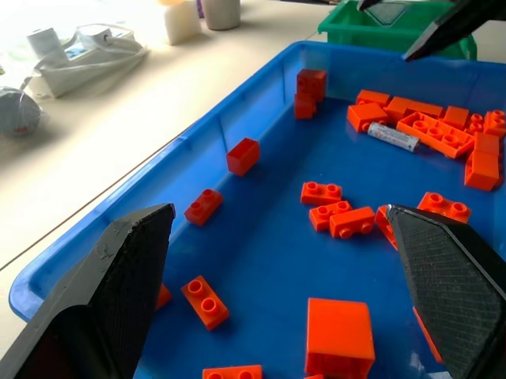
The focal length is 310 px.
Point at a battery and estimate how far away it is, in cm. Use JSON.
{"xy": [398, 138], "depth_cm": 28.1}
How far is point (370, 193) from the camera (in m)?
0.250
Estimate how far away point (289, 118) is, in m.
0.337
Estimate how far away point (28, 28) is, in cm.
39.1
